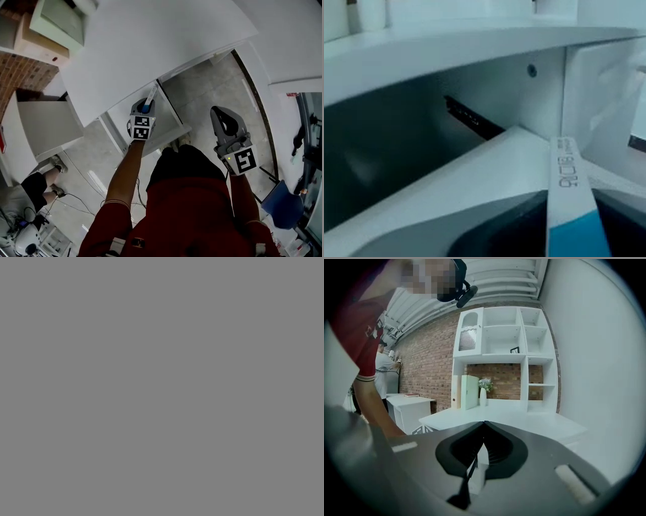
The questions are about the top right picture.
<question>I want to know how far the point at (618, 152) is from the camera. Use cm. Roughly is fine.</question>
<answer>78</answer>
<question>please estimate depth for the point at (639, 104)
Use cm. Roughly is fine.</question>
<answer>77</answer>
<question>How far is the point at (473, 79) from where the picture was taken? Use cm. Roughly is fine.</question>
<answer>29</answer>
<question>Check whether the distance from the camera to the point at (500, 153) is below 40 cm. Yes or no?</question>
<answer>yes</answer>
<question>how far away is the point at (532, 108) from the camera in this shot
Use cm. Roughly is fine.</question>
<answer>21</answer>
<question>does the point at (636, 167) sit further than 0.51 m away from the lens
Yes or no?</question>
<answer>yes</answer>
